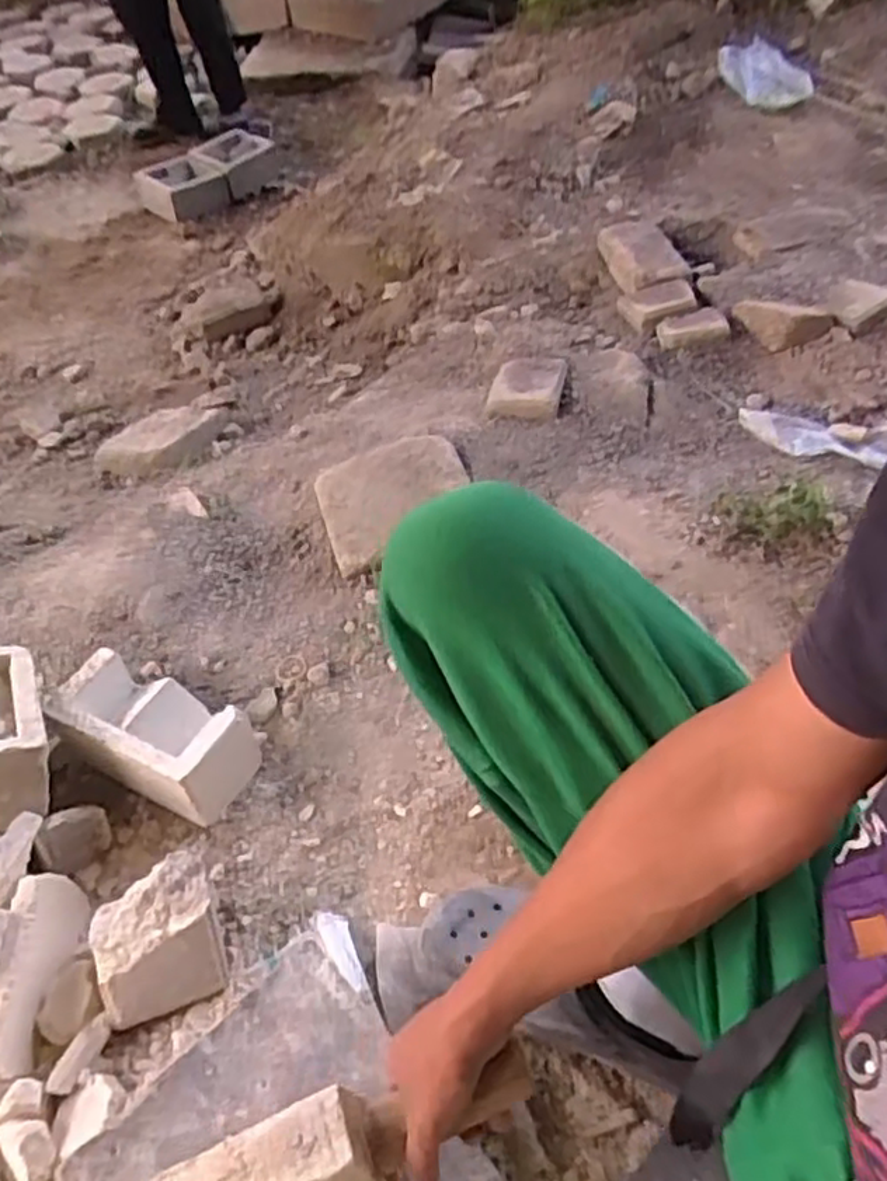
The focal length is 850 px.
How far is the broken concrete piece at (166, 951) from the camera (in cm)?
77.4
